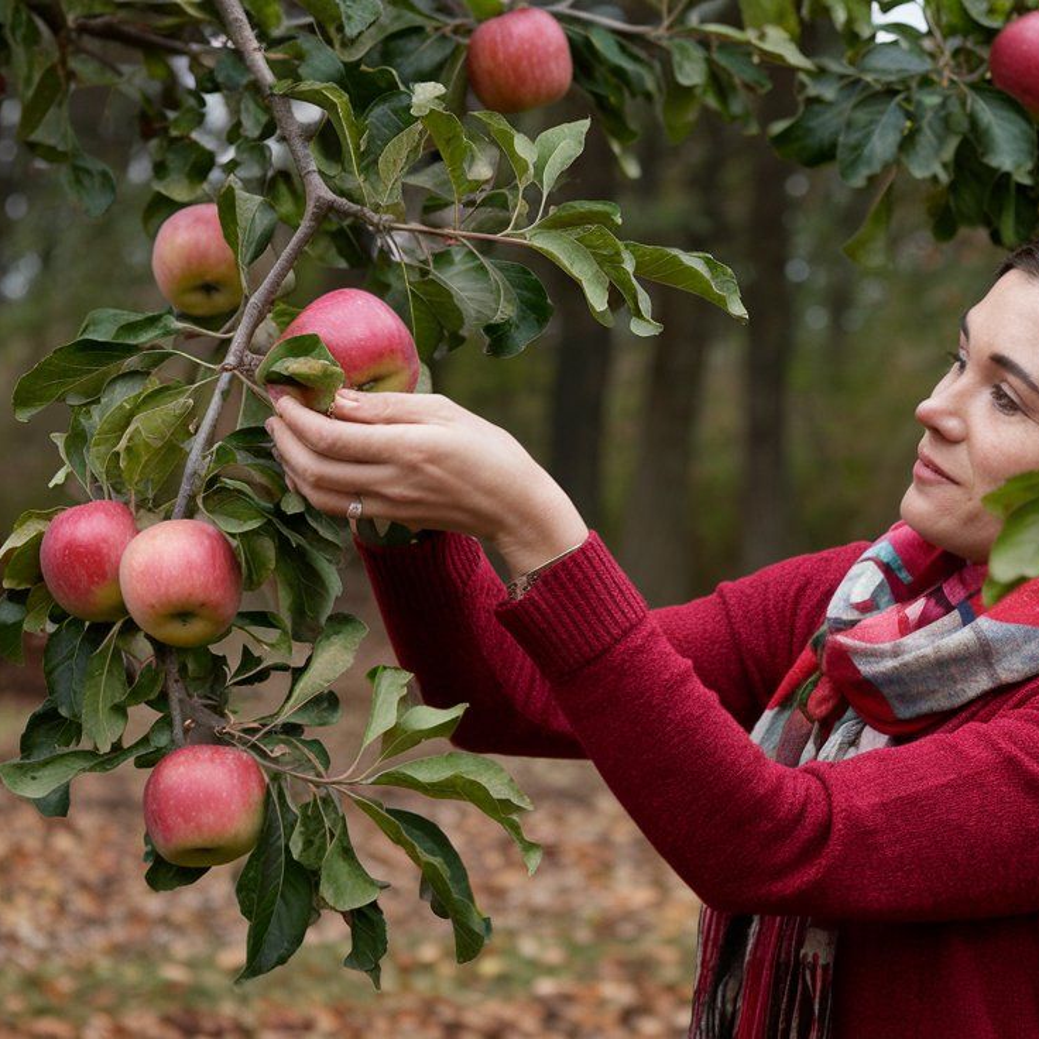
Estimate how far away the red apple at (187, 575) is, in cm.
138.0
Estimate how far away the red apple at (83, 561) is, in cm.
143.2
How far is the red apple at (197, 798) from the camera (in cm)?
143.1
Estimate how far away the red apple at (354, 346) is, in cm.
149.1
